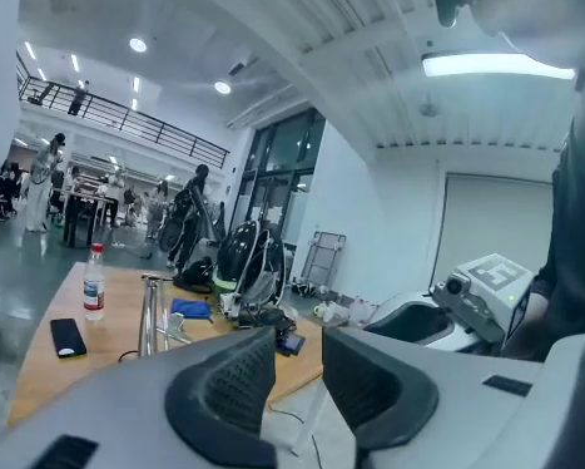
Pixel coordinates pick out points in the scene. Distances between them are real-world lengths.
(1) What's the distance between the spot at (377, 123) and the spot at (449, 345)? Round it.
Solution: 2.8 m
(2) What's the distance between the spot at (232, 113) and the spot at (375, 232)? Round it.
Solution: 5.9 m
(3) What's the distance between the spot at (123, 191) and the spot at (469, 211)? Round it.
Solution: 7.2 m
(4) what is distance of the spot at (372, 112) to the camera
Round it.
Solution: 2.0 m
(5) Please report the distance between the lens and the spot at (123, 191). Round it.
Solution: 4.0 m
